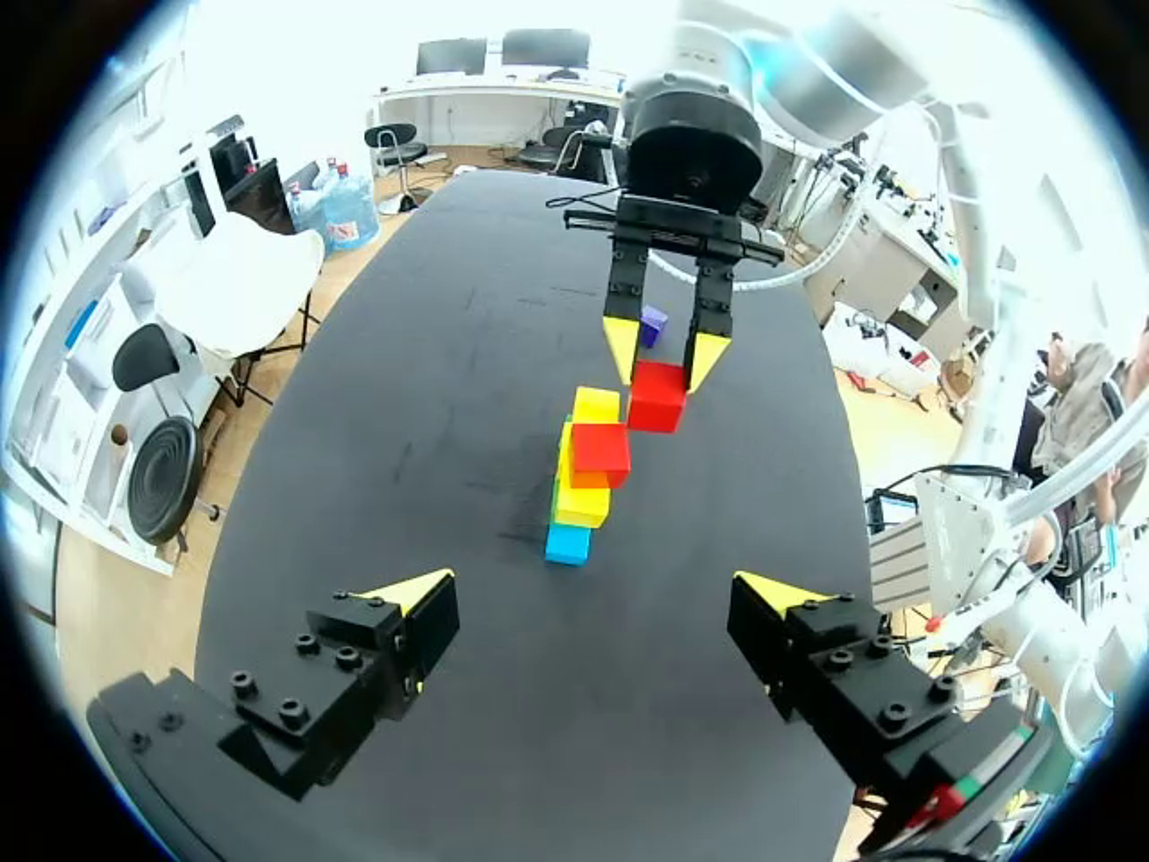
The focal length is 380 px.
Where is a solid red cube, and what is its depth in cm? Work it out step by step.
Location: (656, 385)
Opposite edges: (653, 432), (662, 362)
Span in pixels = sqrt((662 - 653)**2 + (432 - 362)**2) = 71 px
True span ~ 4.1 cm
Distance = focal length * true span / span in pixels = 380 * 4.1 / 71 = 21.9 cm
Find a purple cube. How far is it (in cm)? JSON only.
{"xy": [652, 324], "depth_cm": 39.3}
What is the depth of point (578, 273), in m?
0.466
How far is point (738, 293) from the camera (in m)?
0.509
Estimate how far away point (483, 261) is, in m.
0.453
